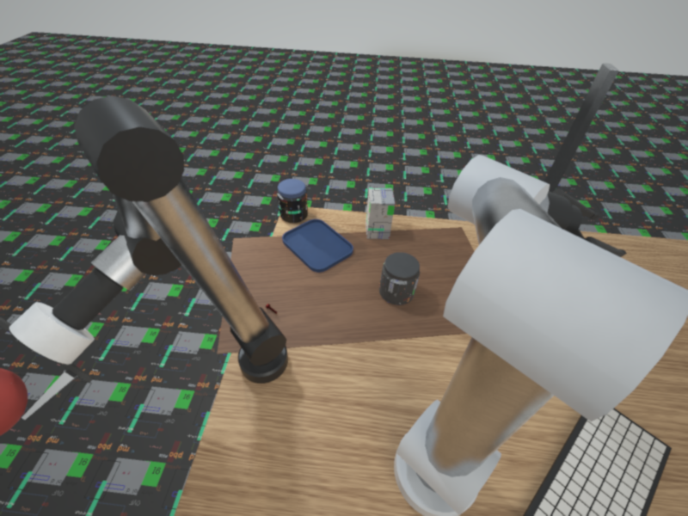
1. Distance from camera: which is greater, the spot at pixel (299, 396) or the tray near (317, 245)?
(a) the spot at pixel (299, 396)
(b) the tray near (317, 245)
(b)
2. Distance of the spot at pixel (128, 490) from the lens?
(a) 268 cm
(b) 125 cm
(b)
3. The box near (379, 213) and the spot at pixel (520, 232): distance?
(a) 113 cm
(b) 71 cm
(b)
4. Need to know the nearer one: the box near (379, 213) or the spot at pixel (520, 232).
(a) the spot at pixel (520, 232)
(b) the box near (379, 213)
(a)
